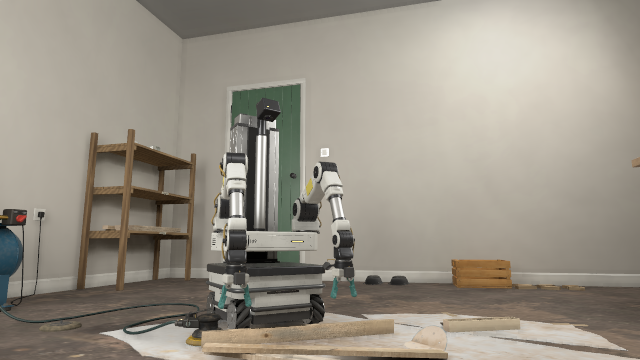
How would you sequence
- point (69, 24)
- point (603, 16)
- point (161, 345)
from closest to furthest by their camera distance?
point (161, 345) < point (69, 24) < point (603, 16)

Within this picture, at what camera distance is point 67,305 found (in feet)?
7.404

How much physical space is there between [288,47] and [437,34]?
5.020ft

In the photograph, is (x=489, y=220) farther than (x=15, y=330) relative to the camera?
Yes

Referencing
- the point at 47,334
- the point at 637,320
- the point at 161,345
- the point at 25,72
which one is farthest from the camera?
the point at 25,72

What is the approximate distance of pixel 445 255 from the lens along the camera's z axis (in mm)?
3558

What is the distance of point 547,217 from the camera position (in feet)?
11.139

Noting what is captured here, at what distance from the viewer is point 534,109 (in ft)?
11.663

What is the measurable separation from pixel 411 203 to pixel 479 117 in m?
1.000

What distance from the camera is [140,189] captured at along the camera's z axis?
10.672ft

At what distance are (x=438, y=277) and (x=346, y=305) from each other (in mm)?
1589

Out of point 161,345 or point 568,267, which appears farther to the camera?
point 568,267

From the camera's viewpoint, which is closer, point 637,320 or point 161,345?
point 161,345

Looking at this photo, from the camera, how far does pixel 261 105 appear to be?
185.2cm

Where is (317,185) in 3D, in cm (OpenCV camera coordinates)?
(-1.0, 2.3, 167.0)

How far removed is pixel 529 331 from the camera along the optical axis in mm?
1537

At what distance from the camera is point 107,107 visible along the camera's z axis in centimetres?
350.4

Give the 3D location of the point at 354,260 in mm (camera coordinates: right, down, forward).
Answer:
(323, 755, 3757)

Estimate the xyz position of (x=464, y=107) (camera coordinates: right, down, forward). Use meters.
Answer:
(1.339, -0.672, 3.714)

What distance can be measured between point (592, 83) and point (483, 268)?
1862 mm

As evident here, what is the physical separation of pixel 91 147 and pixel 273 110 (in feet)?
7.117

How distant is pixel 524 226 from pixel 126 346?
10.452ft

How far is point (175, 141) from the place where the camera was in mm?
4443
